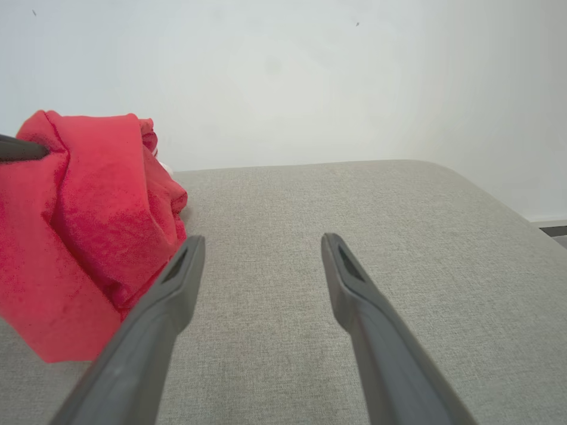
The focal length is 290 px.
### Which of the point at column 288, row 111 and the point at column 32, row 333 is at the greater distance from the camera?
The point at column 288, row 111.

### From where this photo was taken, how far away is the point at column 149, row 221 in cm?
Approximately 18.6 cm.

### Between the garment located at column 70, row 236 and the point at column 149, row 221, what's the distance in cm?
Approximately 4.5 cm.

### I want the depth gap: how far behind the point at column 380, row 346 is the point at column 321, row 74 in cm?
Approximately 52.3 cm.

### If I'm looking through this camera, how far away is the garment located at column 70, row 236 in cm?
Approximately 16.1 cm.

